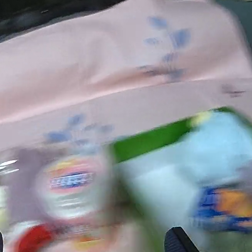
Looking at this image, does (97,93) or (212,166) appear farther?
(97,93)

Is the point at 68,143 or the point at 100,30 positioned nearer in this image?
the point at 68,143

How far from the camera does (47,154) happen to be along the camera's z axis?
31.7 cm

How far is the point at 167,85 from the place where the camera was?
0.59 meters

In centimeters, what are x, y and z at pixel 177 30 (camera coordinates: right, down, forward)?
(14.5, -25.7, 59.9)

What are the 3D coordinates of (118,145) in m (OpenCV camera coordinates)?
(-0.009, 0.023, 0.292)

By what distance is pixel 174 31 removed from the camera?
59.8 cm

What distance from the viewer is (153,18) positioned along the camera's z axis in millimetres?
595

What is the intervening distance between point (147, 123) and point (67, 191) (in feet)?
0.90

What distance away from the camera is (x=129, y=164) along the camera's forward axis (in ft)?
1.02

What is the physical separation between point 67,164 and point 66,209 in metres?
0.04

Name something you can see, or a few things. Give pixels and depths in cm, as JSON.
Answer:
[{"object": "pale blue plush", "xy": [221, 140], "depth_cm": 27.0}, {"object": "blue-and-orange packet", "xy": [225, 206], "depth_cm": 22.6}]

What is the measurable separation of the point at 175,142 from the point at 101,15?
17.79 inches

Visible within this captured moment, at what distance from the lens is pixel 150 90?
22.47 inches

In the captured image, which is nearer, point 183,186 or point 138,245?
point 138,245

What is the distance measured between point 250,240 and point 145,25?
1.824 feet

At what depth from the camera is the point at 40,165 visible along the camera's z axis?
30.4 centimetres

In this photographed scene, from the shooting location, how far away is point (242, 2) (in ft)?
2.41
